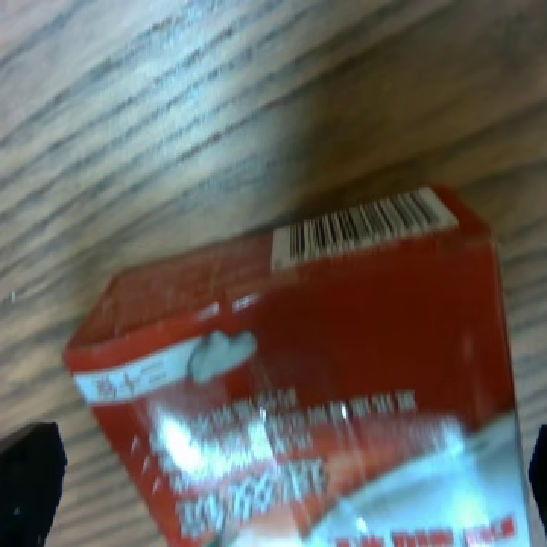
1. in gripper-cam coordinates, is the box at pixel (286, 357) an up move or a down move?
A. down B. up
B
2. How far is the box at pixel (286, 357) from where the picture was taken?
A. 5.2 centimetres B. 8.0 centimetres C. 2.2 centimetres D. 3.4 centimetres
B
